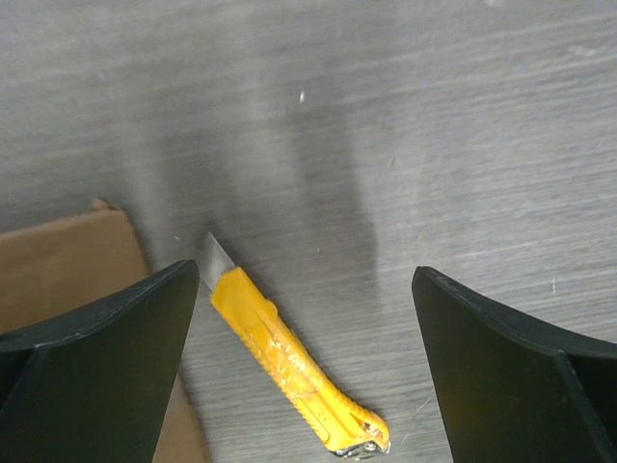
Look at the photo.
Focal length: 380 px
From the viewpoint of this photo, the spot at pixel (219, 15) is 17.1 centimeters away.
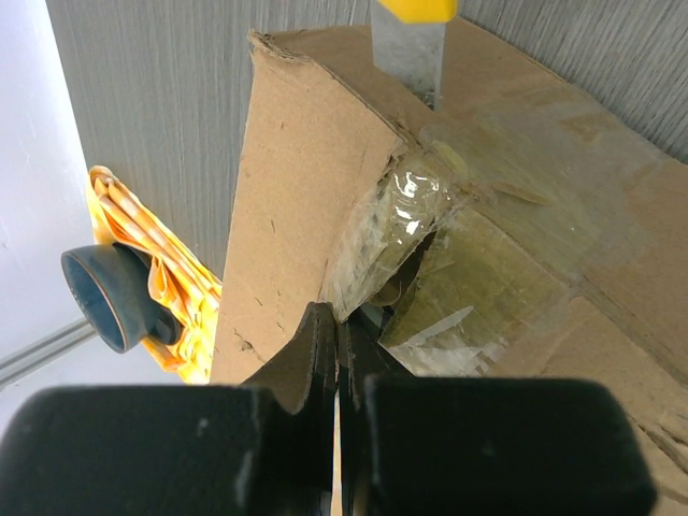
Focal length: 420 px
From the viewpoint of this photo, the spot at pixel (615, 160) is 13.6 centimeters away.
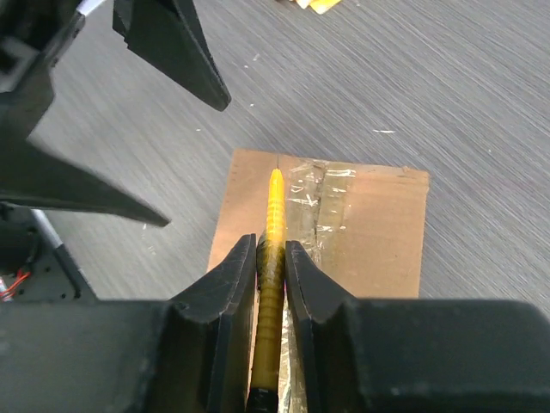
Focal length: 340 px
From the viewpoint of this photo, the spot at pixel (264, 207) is 27.4 centimeters away.
